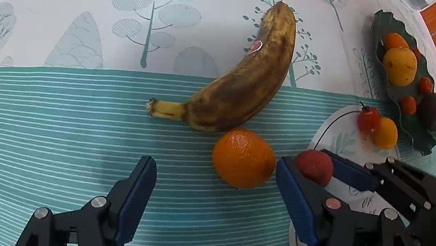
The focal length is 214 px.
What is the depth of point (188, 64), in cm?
16.4
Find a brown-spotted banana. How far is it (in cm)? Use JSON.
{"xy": [242, 85], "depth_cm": 13.4}
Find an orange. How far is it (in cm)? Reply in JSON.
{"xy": [243, 158], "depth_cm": 11.9}
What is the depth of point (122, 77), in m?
0.148
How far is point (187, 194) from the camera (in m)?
0.138
